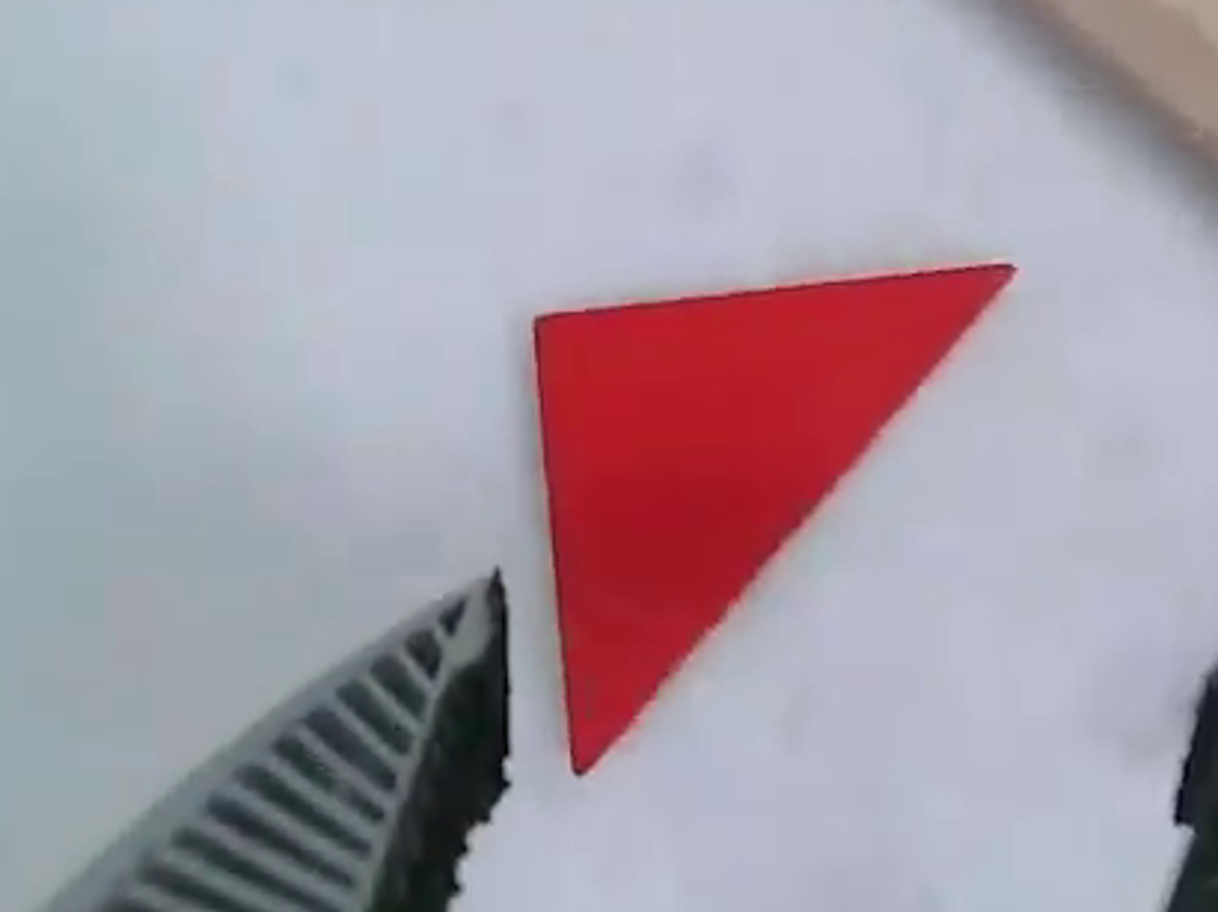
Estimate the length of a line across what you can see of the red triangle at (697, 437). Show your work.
Real span ~ 4.7 cm
Edges: (552, 313), (801, 525)
Apparent span = sqrt((801 - 552)**2 + (525 - 313)**2) = 327 px
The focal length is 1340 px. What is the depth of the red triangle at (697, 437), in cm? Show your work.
Distance from the camera = focal length * real span / apparent span = 1340 * 4.7 / 327 = 19.3 cm
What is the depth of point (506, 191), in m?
0.198
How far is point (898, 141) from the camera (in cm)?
18.3
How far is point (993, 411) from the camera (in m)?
0.182
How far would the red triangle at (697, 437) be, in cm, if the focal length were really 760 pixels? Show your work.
Distance from the camera = focal length * real span / apparent span = 760 * 4.7 / 327 = 10.9 cm
